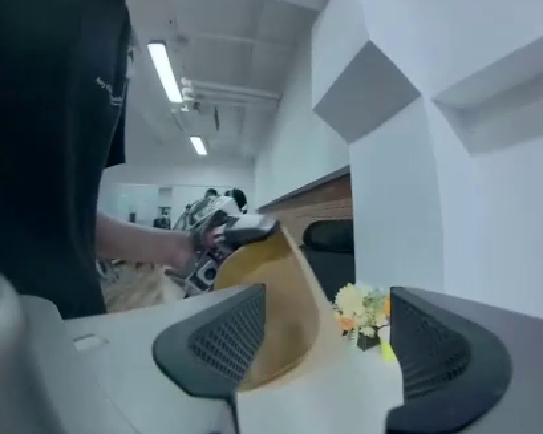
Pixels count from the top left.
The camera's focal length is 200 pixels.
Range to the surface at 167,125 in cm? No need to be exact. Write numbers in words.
three hundred eighty-seven centimetres
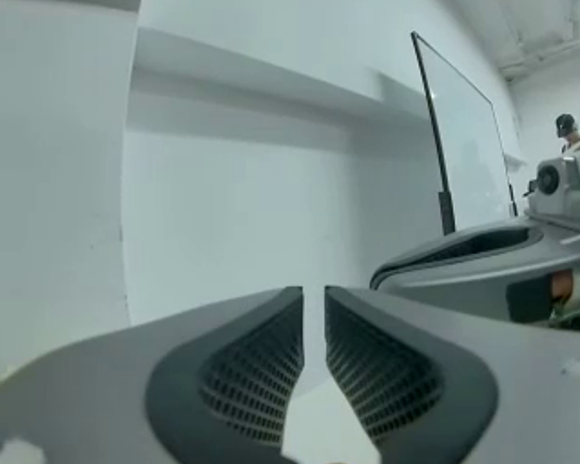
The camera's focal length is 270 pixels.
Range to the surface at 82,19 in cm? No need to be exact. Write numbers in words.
twenty-eight centimetres
